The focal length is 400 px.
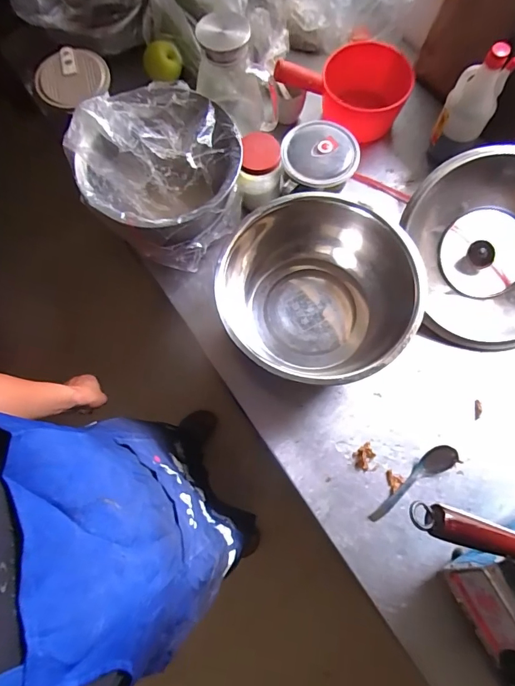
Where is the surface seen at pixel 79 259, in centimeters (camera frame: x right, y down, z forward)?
(-88.6, -41.3, 200.2)

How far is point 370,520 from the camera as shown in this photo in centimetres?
66.5

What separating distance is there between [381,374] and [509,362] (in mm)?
230

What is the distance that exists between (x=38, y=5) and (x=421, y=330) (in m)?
1.00

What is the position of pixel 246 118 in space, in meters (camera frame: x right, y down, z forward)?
(-0.024, -0.494, 0.886)

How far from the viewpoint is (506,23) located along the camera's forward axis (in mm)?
719

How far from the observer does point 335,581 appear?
148.6 centimetres

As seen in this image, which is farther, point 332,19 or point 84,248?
point 84,248

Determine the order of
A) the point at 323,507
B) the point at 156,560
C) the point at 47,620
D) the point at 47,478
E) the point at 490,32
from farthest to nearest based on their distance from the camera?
the point at 490,32, the point at 323,507, the point at 156,560, the point at 47,478, the point at 47,620

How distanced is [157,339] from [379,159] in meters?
1.38

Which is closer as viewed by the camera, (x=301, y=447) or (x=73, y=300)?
(x=301, y=447)

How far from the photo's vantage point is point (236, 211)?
0.75 meters

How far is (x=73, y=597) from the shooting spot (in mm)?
289

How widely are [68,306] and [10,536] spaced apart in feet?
6.24

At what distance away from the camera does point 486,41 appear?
2.509 ft

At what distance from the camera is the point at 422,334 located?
0.75 meters

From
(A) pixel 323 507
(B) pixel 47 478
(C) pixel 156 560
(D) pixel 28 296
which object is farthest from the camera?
(D) pixel 28 296

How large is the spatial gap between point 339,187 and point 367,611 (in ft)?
4.62

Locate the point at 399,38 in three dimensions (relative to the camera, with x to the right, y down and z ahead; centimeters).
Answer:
(32.4, -69.4, 91.8)

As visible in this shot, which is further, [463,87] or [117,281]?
[117,281]

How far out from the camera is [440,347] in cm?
74.5

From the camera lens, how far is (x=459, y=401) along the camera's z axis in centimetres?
71.9

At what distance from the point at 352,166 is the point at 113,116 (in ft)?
1.41
